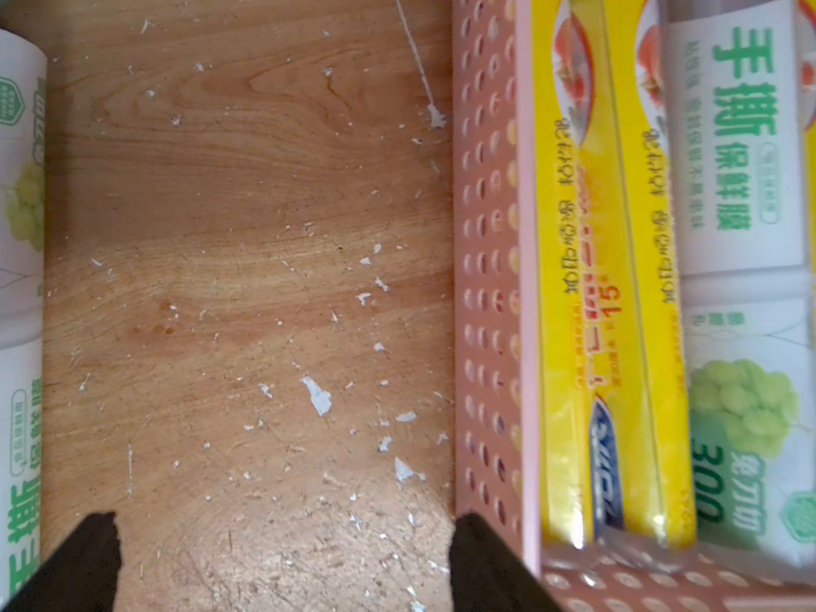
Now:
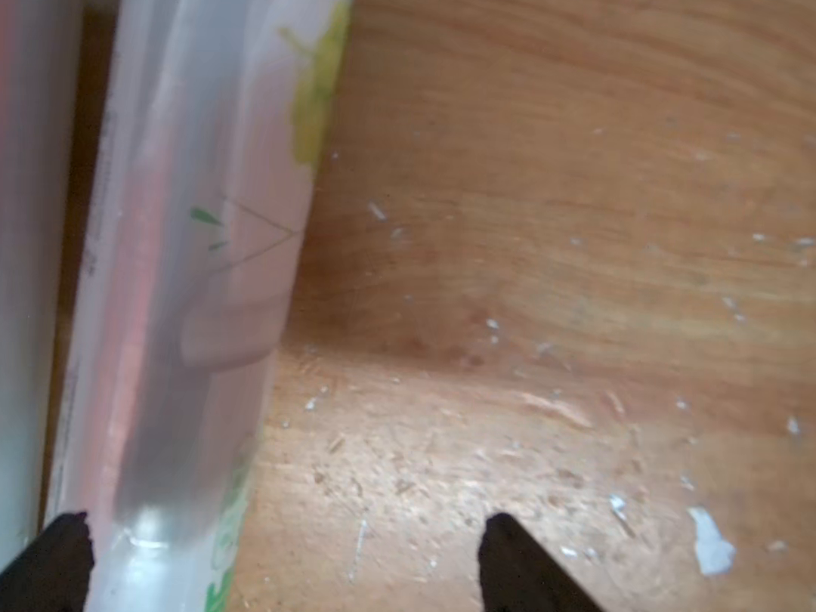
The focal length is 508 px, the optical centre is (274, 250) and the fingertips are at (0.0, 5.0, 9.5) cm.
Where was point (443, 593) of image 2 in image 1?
[187, 481]
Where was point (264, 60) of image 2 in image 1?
out of view
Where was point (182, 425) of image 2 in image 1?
out of view
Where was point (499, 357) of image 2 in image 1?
[181, 324]
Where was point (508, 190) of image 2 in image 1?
[162, 233]
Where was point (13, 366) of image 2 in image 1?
out of view
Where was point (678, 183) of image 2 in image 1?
[243, 210]
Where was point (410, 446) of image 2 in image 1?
[146, 393]
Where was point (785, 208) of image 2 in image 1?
[294, 210]
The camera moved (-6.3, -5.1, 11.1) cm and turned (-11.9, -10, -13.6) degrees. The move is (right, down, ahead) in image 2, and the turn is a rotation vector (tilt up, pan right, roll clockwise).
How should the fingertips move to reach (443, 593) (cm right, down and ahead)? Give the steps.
In image 1: (187, 481)
Lens distortion: small
Without the rotation = (187, 481) rotated by (11.9, 10, 13.6) degrees = (243, 346)
Disparity in y = 346 - 593 = -247 px
Pixels from centre = 346 - 250 = 96 px
Depth = (focal length × move down - pixels from centre × move ahead) / disparity = (508 × (-5.1) - 96 × 11.1) / (-247) = (-2590.8 - 1065.6) / (-247) = -3656.4 / (-247) = 14.8 cm
Right of the camera ≈ 4.9 cm
Down from the camera ≈ 9.4 cm
Offset = (right, down, depth) - fingertips = (4.9, 9.4, 14.8) - (0.0, 5.0, 9.5) = (4.9, 4.4, 5.3) cm
Is that point where the fingertips would close? no
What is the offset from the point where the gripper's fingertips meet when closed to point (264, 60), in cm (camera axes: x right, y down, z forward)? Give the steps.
In image 1: out of view, so can't triangulate
Estimated depth ≈ 9.4 cm
Right of the camera ≈ -0.2 cm
Down from the camera ≈ -3.3 cm
Offset = (right, down, depth) - fingertips = (-0.2, -3.3, 9.4) - (0.0, 5.0, 9.5) = (-0.2, -8.3, -0.1) cm
Is that point where the fingertips would close? no
